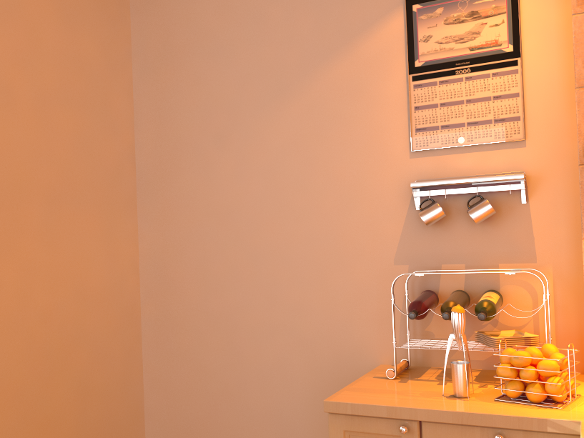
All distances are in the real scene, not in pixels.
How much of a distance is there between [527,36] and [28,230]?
2.02 m

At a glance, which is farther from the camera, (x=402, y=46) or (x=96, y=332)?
(x=96, y=332)

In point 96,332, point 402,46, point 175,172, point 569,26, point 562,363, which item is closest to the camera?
point 562,363

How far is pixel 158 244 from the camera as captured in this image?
3.02m

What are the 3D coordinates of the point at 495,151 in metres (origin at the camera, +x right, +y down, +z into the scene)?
(0.76, -0.25, 2.39)

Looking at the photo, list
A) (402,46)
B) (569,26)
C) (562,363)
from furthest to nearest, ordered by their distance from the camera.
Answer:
(402,46), (569,26), (562,363)

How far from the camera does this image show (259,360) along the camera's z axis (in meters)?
2.78

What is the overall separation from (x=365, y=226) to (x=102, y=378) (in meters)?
1.35

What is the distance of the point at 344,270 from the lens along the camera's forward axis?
8.62 ft

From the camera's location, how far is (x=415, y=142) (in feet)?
8.24

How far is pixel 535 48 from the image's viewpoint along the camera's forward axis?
2.34 m

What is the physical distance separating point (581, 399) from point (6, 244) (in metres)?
2.04

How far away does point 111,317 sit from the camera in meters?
2.86

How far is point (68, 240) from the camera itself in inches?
104

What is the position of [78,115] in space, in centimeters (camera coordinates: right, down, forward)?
(-93, -45, 275)

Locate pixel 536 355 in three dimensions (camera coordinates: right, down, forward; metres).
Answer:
(0.73, 0.41, 1.91)

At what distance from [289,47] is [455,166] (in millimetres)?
889

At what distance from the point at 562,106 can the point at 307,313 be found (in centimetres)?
126

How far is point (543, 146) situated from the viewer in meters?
2.32

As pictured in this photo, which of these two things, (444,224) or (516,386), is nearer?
(516,386)

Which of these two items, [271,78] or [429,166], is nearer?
[429,166]

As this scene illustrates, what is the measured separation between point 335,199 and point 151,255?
0.98m

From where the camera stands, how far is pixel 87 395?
270cm
